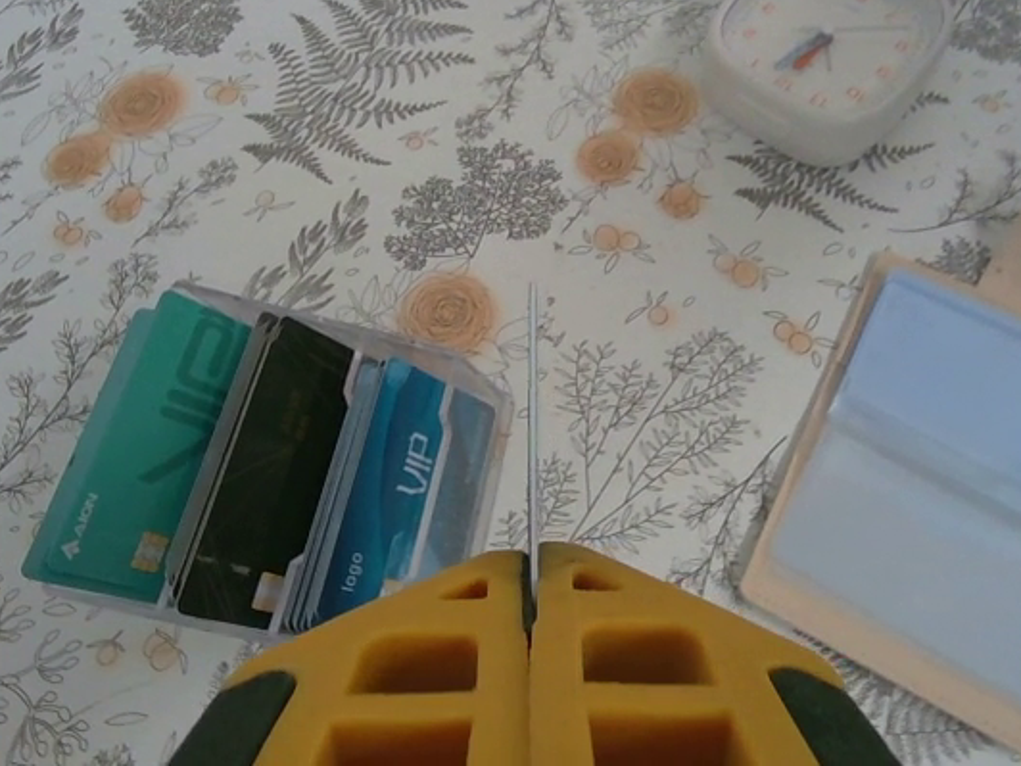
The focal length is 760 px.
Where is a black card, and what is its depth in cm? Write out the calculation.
Pixel: (279, 463)
Edges: (225, 621), (321, 335)
Apparent size = sqrt((321 - 225)^2 + (621 - 335)^2) = 302 px
Physical size: about 9.3 cm
Depth = focal length * physical size / apparent size = 760 * 9.3 / 302 = 23.4 cm
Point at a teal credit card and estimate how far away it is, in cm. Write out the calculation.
Pixel: (129, 477)
Edges: (87, 588), (209, 308)
Apparent size = sqrt((209 - 87)^2 + (588 - 308)^2) = 305 px
Physical size: about 9.2 cm
Depth = focal length * physical size / apparent size = 760 * 9.2 / 305 = 22.9 cm
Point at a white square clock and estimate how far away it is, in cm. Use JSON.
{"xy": [824, 47], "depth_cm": 33.4}
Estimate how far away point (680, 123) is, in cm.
35.9
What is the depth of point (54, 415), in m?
0.30
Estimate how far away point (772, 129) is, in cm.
33.3
